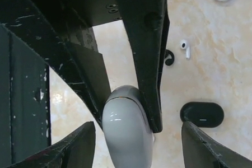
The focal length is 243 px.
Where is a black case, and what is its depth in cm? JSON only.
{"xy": [203, 115], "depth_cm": 36.7}
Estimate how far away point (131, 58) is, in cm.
40.1
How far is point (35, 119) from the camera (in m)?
0.40
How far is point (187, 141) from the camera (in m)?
0.13
